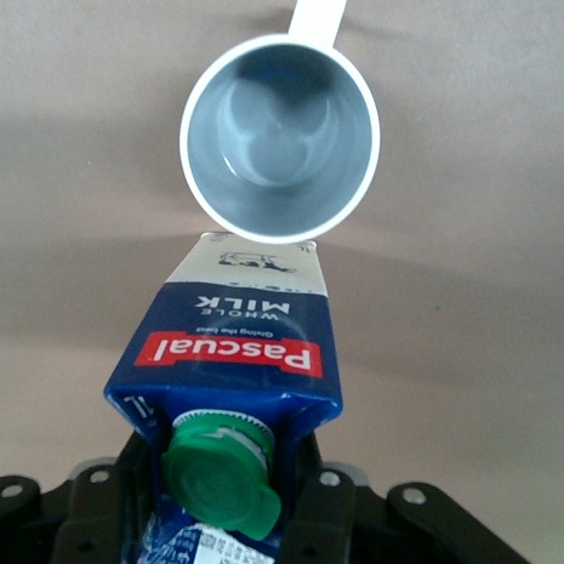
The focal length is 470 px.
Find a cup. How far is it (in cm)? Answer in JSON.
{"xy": [280, 132], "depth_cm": 27.7}
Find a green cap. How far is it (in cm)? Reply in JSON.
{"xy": [216, 461], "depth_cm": 12.3}
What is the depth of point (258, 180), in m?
0.286
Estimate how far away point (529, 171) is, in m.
0.282
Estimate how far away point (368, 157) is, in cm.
19.1
